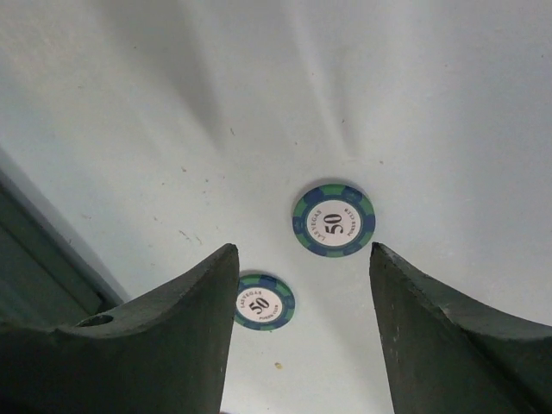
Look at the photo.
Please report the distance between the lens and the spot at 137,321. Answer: 7 cm
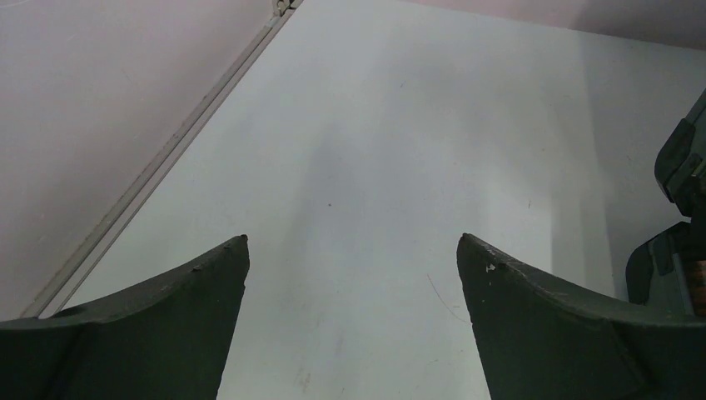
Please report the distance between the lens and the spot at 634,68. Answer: 40 cm
